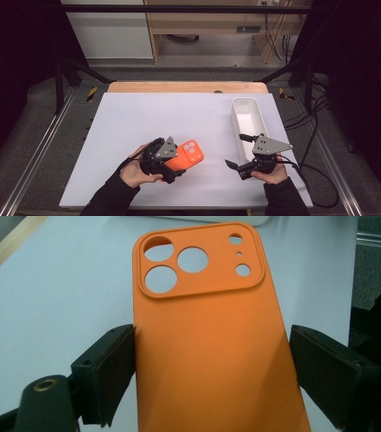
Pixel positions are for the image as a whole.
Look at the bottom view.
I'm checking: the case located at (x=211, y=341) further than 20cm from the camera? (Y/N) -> N
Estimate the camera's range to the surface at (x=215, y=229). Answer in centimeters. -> Its depth is about 10.2cm.
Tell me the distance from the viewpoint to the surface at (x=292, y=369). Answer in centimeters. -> I'd say 8.3cm.
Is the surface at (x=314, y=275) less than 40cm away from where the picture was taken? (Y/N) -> Y
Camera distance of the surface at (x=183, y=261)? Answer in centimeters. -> 26.9cm, roughly.
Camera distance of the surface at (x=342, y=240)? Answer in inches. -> Approximately 9.6in.
